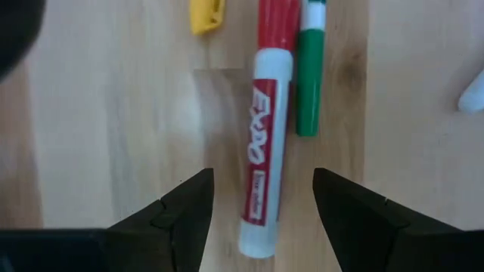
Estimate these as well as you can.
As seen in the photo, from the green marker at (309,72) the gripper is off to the left.
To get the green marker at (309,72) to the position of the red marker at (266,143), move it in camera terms 2 cm to the left, 3 cm down and 0 cm back.
